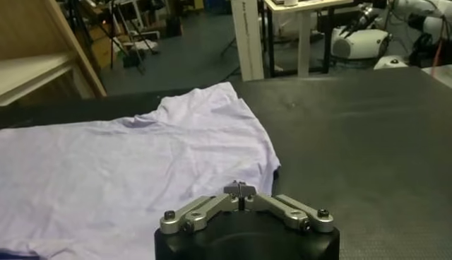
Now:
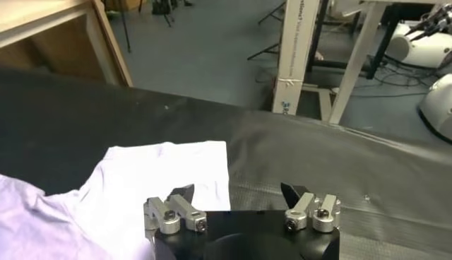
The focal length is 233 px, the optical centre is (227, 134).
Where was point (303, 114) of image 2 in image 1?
hidden
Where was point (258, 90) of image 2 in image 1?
hidden
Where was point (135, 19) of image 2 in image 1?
[109, 74]
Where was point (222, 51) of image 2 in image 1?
[193, 84]
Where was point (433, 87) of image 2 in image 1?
[374, 70]
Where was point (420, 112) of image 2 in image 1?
hidden
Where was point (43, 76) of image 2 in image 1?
[61, 103]
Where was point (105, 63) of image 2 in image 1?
hidden
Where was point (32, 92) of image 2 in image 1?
[57, 112]
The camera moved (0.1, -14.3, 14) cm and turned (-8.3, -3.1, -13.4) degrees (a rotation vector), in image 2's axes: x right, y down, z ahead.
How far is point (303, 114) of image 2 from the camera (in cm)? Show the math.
Match in image 1: hidden, so can't triangulate
Depth by eye ≈ 156.5 cm
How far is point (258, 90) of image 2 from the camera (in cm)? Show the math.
Match in image 1: hidden, so can't triangulate
Depth by eye ≈ 185.0 cm
